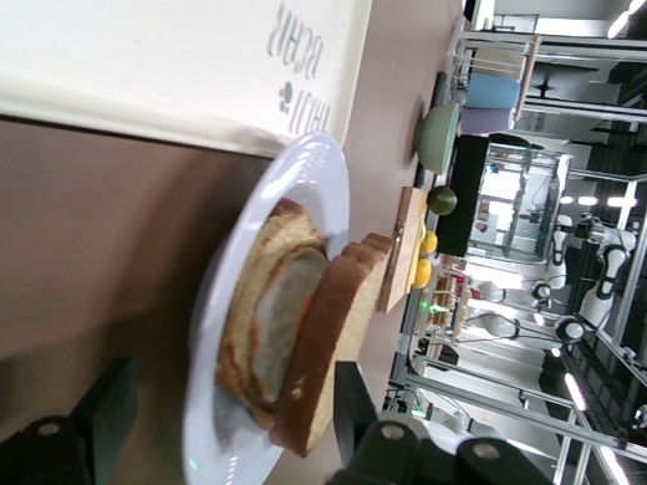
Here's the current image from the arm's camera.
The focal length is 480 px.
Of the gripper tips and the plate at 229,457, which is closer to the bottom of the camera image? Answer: the plate at 229,457
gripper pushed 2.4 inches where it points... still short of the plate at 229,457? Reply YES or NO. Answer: YES
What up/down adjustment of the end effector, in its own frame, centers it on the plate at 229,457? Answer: down 3.0 inches
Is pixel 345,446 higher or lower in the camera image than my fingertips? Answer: lower
